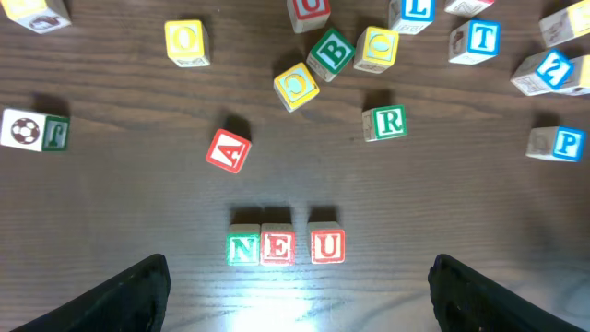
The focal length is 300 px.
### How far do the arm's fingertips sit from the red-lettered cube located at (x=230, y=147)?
17.6 centimetres

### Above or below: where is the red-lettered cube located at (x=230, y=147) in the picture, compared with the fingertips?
above

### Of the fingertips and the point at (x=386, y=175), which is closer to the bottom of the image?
the fingertips

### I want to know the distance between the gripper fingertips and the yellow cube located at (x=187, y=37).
22.2 centimetres

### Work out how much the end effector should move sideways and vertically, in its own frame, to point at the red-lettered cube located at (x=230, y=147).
left 5.6 centimetres, then down 2.5 centimetres

